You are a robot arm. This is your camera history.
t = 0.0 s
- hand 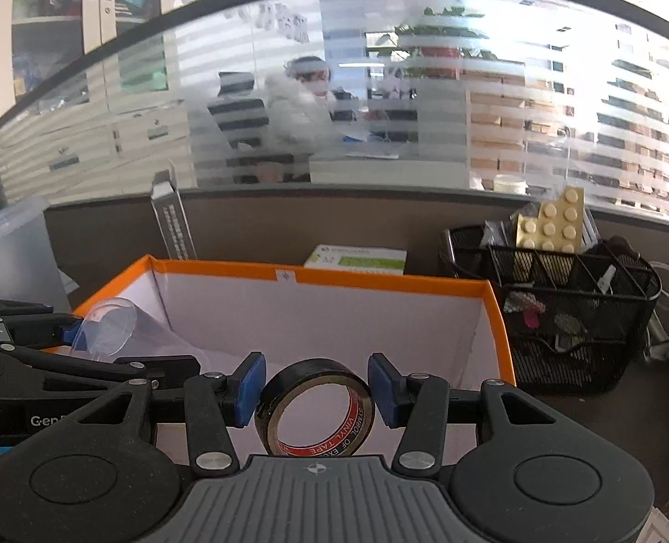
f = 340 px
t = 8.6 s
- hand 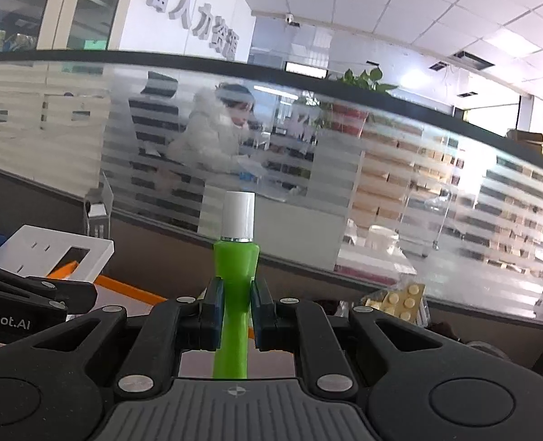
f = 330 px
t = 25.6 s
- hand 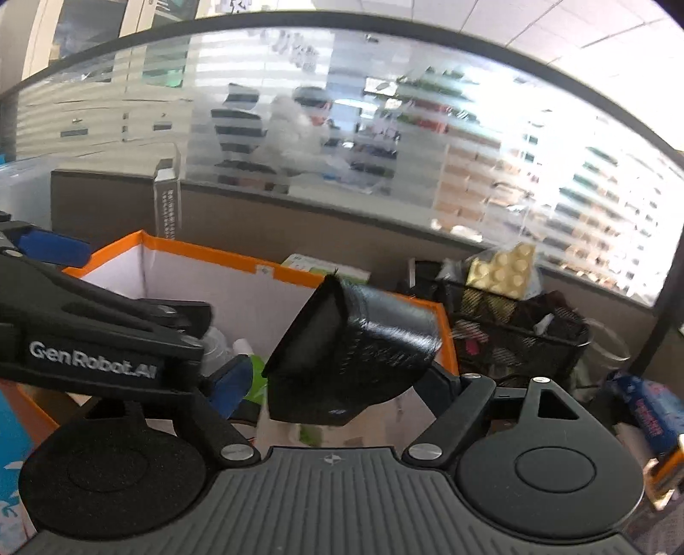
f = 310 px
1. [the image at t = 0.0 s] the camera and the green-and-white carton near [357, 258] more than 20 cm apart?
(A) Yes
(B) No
A
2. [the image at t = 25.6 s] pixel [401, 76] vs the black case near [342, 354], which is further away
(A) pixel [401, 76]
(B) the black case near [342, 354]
A
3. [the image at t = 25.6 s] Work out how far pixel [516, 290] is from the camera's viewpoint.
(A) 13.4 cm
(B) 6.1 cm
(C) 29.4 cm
C
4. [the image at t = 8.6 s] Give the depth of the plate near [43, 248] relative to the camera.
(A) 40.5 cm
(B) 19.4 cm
B
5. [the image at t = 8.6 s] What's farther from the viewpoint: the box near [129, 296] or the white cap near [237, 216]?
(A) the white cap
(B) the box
B
